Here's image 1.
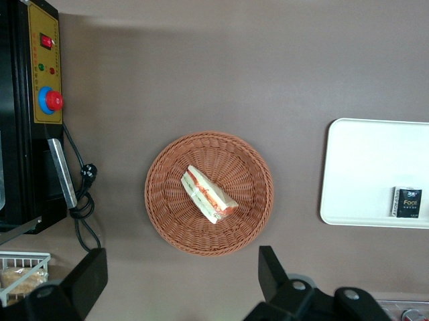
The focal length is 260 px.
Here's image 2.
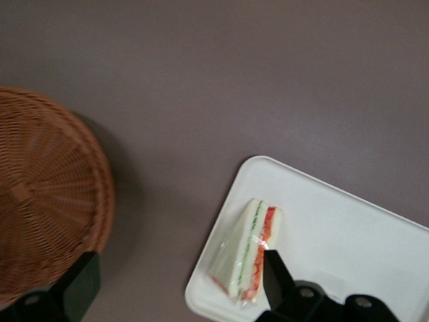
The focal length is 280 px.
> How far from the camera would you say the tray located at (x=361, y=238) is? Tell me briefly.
Around 0.433 m.
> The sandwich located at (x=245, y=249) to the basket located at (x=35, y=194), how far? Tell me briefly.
roughly 0.318 m
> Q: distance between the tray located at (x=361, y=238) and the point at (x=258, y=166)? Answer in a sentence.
That's roughly 0.199 m.
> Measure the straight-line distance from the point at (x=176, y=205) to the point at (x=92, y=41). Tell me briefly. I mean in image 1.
About 0.432 m.
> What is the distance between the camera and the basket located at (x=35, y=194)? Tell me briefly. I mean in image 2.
0.415 m, roughly.
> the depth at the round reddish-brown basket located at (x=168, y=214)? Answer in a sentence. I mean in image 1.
It's about 0.632 m away.
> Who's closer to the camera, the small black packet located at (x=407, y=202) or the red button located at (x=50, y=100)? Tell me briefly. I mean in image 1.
Closer: the red button
